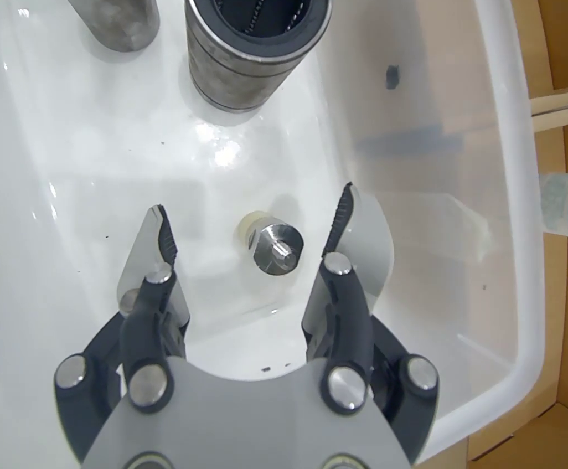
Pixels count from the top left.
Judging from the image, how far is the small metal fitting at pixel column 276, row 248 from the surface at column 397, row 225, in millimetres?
70
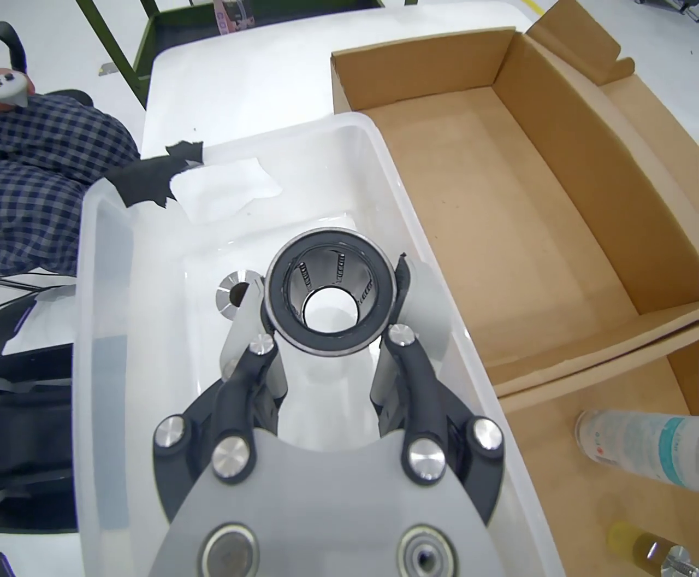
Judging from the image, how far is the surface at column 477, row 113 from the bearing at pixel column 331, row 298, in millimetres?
280
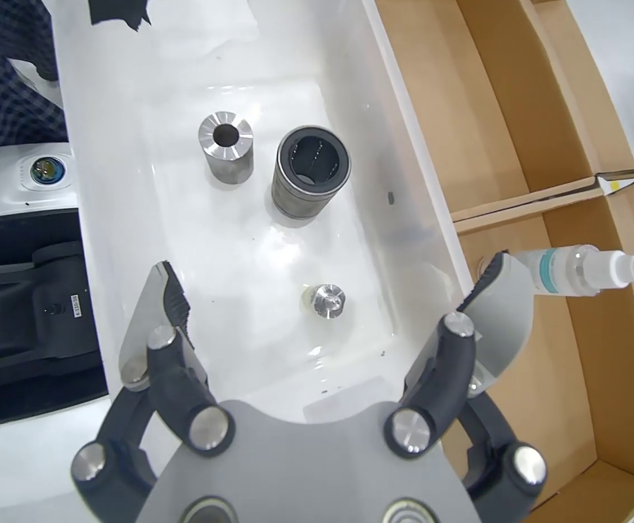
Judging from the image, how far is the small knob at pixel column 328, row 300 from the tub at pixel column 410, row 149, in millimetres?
122
